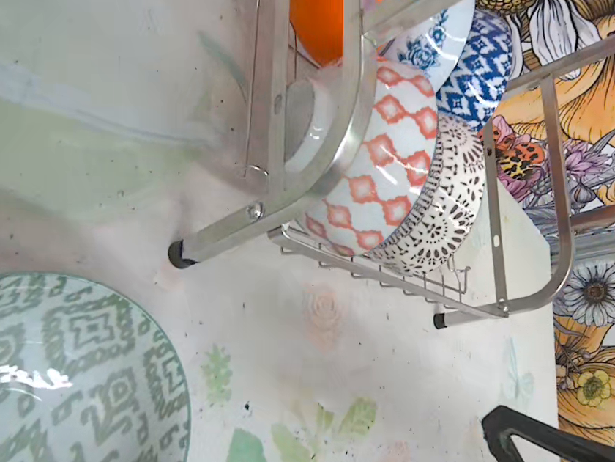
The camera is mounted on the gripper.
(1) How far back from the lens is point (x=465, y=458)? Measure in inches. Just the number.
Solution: 19.8
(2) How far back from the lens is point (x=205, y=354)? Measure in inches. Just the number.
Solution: 12.3
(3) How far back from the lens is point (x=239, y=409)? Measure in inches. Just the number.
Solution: 12.6
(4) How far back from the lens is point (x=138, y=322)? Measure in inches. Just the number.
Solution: 9.1
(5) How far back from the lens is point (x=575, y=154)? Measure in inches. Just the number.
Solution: 27.4
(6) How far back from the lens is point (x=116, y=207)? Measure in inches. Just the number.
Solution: 11.6
